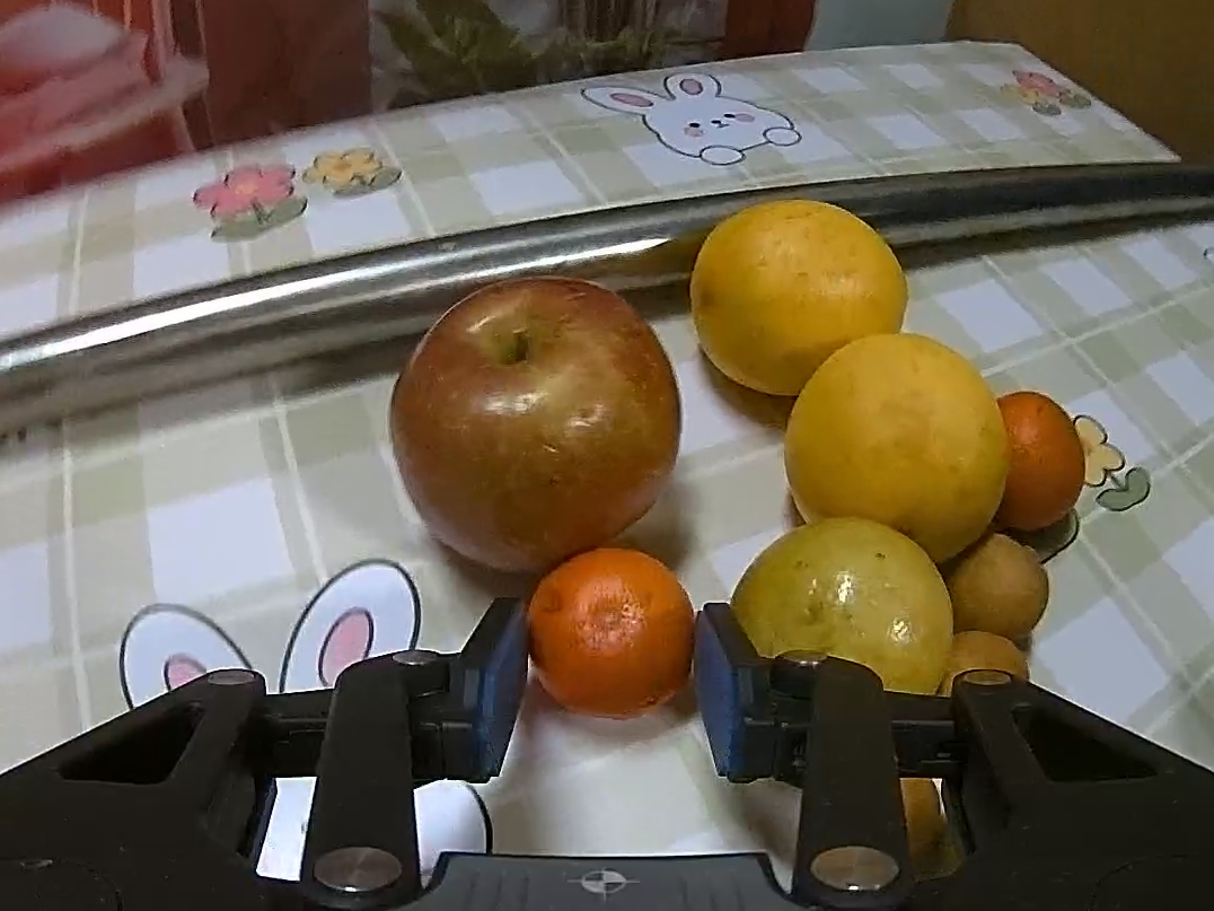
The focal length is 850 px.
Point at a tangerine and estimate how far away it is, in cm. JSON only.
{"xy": [612, 622], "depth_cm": 15.1}
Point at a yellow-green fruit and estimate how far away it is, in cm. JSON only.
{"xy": [844, 586], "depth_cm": 15.4}
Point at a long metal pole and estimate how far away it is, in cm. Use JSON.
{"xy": [179, 342], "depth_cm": 21.1}
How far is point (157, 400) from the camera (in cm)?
22.1
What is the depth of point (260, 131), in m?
0.512
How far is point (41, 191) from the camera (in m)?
0.436
